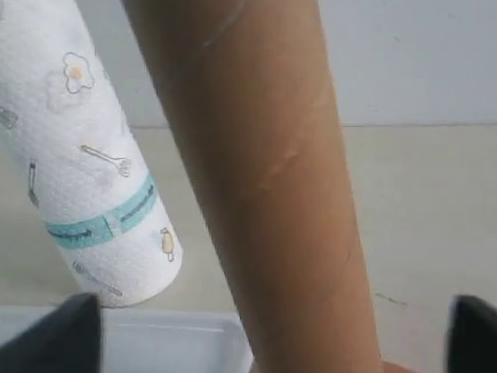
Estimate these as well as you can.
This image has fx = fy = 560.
> Depth to the paper towel roll at pixel (0, 4), please.
A. 116 cm
B. 60 cm
C. 31 cm
C
> how much to nudge the hand left or right for the paper towel roll at pixel (0, 4)
A. 15 cm to the left
B. 15 cm to the right
A
